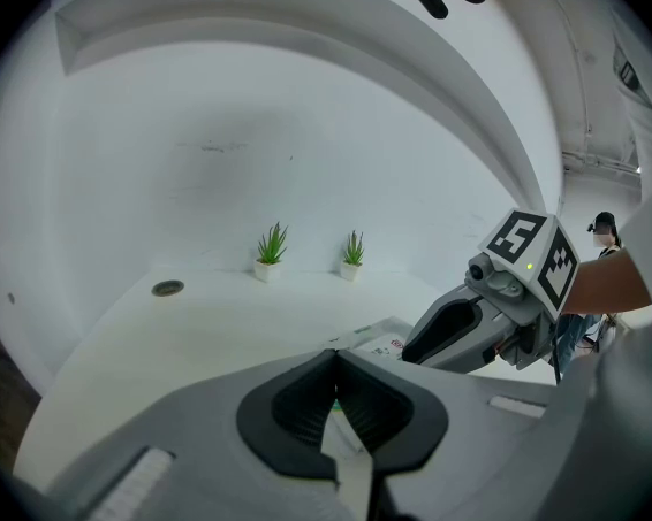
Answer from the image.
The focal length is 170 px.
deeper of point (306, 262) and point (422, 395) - point (306, 262)
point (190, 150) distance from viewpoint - 11.4 inches
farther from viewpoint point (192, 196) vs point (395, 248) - point (395, 248)
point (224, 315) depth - 10.2 inches
